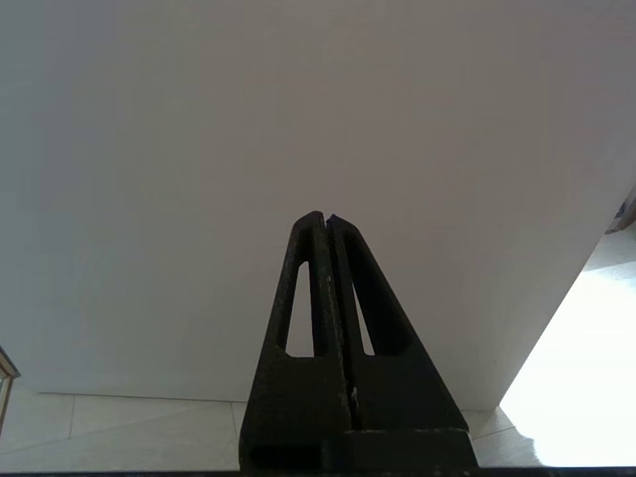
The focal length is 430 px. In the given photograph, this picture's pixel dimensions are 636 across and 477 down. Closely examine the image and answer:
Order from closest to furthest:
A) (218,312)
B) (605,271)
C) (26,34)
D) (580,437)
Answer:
(26,34) < (218,312) < (580,437) < (605,271)

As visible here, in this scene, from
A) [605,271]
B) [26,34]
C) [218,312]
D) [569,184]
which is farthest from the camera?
[605,271]

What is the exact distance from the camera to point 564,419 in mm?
905

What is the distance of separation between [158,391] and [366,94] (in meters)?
0.70

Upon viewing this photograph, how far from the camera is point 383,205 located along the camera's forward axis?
53.8 centimetres

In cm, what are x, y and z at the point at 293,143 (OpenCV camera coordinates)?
(-2.8, -10.5, 48.4)

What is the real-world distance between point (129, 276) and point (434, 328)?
47.1 cm

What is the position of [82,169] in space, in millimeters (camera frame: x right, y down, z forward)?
(-285, -83, 503)

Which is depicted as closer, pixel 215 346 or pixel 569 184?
pixel 569 184

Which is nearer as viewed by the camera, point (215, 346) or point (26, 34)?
point (26, 34)

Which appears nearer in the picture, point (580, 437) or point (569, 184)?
point (569, 184)

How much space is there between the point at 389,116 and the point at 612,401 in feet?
2.83

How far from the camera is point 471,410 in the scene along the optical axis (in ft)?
2.80

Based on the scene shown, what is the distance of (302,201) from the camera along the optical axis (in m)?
0.54

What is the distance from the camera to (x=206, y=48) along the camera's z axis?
0.42m

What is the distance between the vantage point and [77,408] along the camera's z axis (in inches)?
33.36

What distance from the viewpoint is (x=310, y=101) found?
1.486 feet

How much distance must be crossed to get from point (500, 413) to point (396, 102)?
73.0 cm

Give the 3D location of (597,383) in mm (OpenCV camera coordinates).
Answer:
(602, 315, 976)

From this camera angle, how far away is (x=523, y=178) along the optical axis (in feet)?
1.68

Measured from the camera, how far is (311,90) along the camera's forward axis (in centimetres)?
44.4

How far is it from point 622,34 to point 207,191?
44.2cm

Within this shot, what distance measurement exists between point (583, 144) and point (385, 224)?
22.7 cm
